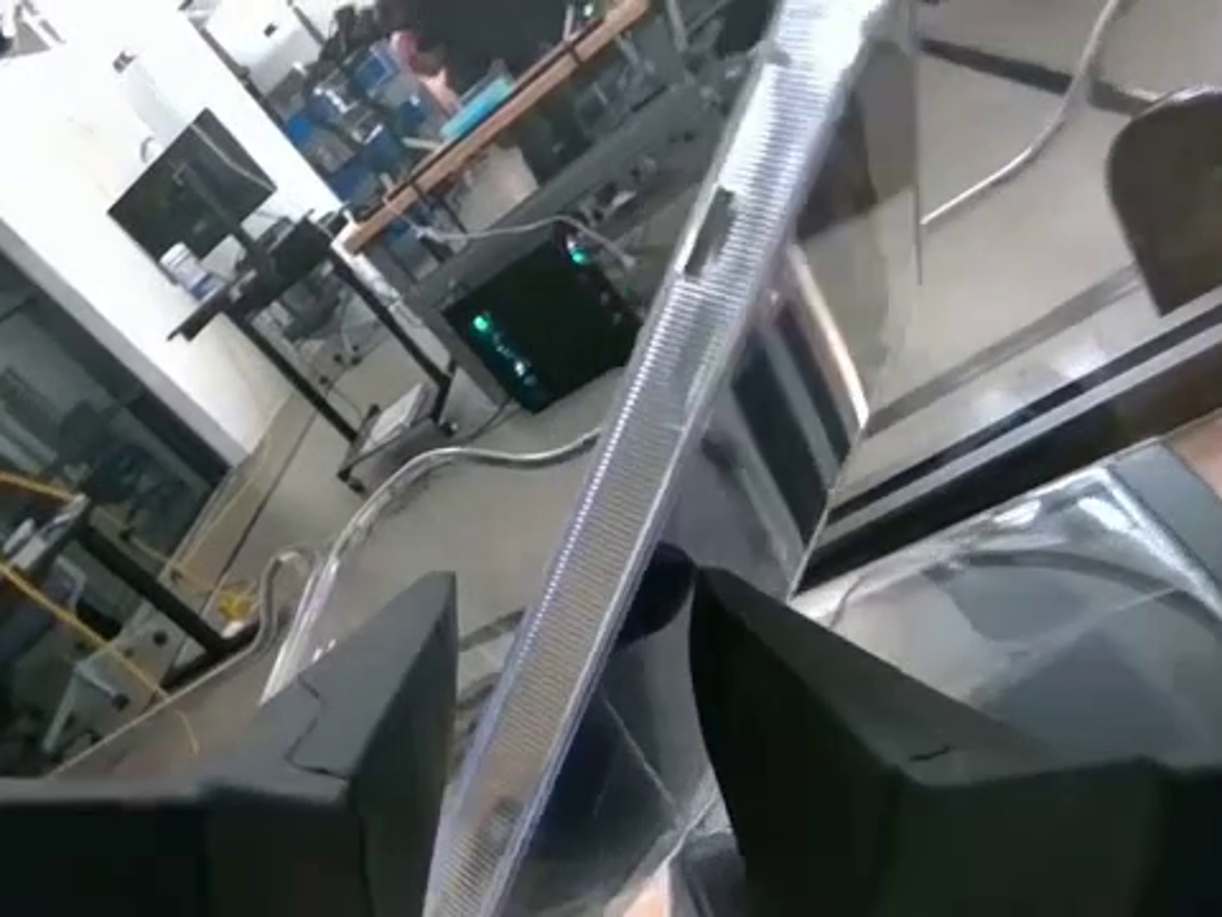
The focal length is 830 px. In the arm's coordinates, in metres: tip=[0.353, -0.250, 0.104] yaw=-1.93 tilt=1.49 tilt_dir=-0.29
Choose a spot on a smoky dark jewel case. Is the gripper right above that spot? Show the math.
Smoky dark jewel case: pixel (647, 485)
Going straight down, the gripper lands at: (649, 675)
Offset right in the picture ~ 0.020 m
Offset up in the picture ~ -0.007 m (measured in the arm's xy plane; from this camera angle, the point appears above the landing spot)
Picture right, in the arm's axes = (cos(yaw), sin(yaw)) = (cos(-1.93), sin(-1.93)) = (-0.352, -0.936)
Picture up, in the arm's axes = (-sin(yaw), cos(yaw)) = (0.936, -0.352)
Move = offset right * picture right + offset up * picture up = 0.020 * (-0.352, -0.936) + (-0.007) * (0.936, -0.352) = (-0.014, -0.016) m
New position = tip + move = (0.353, -0.250) + (-0.014, -0.016) = (0.339, -0.266) m
Distance to move = sqrt((-0.014)**2 + (-0.016)**2) = 0.021 m
Lined up (within 0.02 m)? 0.021 >= 0.02, so no
